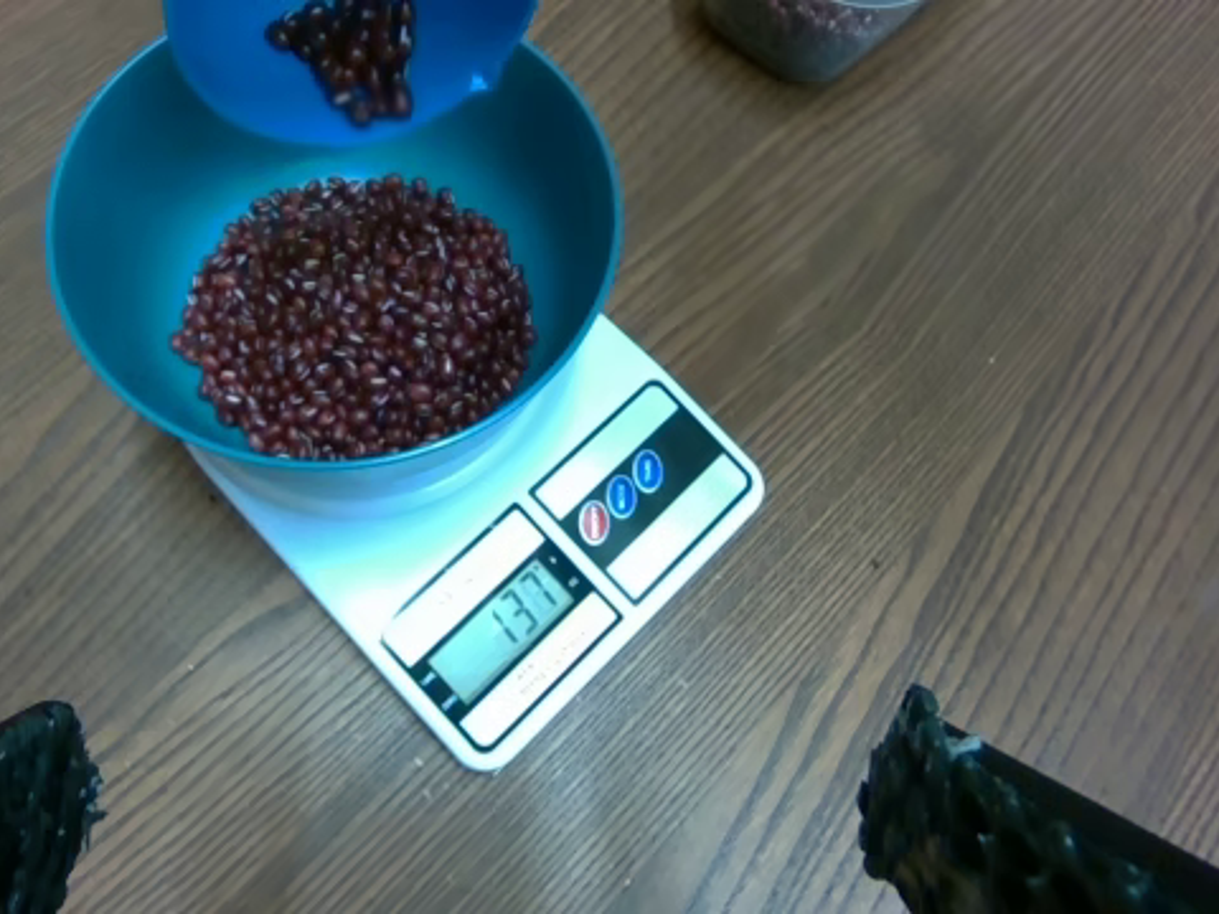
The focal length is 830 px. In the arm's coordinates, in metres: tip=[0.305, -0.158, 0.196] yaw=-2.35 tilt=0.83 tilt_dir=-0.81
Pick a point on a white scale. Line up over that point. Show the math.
White scale: at (488, 575)
Where the gripper would land: (472, 769)
Gap right in the picture ≈ 0.005 m
Gap up in the picture ≈ 0.064 m
Picture right, in the arm's axes = (cos(yaw), sin(yaw)) = (cos(-2.35), sin(-2.35)) = (-0.703, -0.711)
Picture up, in the arm's axes = (-sin(yaw), cos(yaw)) = (0.711, -0.703)
Move = gap right * picture right + gap up * picture up = 0.005 * (-0.703, -0.711) + 0.064 * (0.711, -0.703) = (0.042, -0.049) m
New position = tip + move = (0.305, -0.158) + (0.042, -0.049) = (0.347, -0.207) m
Length of the move = sqrt(0.042^2 + (-0.049)^2) = 0.065 m
Lined up before moving (within 0.02 m)? 0.065 >= 0.02, so no
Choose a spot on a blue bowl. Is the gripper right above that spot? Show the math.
Blue bowl: at (163, 176)
Where the gripper would land: (472, 769)
Gap right in the picture ≈ -0.108 m
Gap up in the picture ≈ 0.185 m
Picture right, in the arm's axes = (cos(yaw), sin(yaw)) = (cos(-2.35), sin(-2.35)) = (-0.703, -0.711)
Picture up, in the arm's axes = (-sin(yaw), cos(yaw)) = (0.711, -0.703)
Move = gap right * picture right + gap up * picture up = -0.108 * (-0.703, -0.711) + 0.185 * (0.711, -0.703) = (0.207, -0.053) m
New position = tip + move = (0.305, -0.158) + (0.207, -0.053) = (0.512, -0.211) m
Length of the move = sqrt(0.207^2 + (-0.053)^2) = 0.214 m
Lined up (within 0.02 m)? 0.214 >= 0.02, so no
